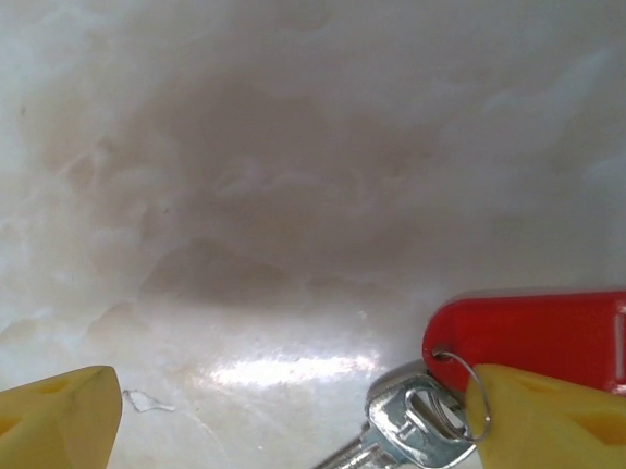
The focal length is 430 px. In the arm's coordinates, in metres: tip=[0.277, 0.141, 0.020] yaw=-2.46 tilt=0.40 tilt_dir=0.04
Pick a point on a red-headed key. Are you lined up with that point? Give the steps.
Red-headed key: pixel (576, 338)
Spot straight below the gripper: (310, 358)
Gap right in the image ≈ 0.055 m
Gap up in the image ≈ 0.015 m
Image right, in the arm's axes = (cos(yaw), sin(yaw)) = (cos(-2.46), sin(-2.46)) = (-0.777, -0.630)
Image up, in the arm's axes = (-sin(yaw), cos(yaw)) = (0.630, -0.777)
Move = gap right · image right + gap up · image up = 0.055 · (-0.777, -0.630) + 0.015 · (0.630, -0.777) = (-0.033, -0.046) m
New position = tip + move = (0.277, 0.141) + (-0.033, -0.046) = (0.244, 0.095) m
Distance to move = √((-0.033)² + (-0.046)²) = 0.057 m
Lined up (within 0.02 m)? 0.057 ≥ 0.02, so no
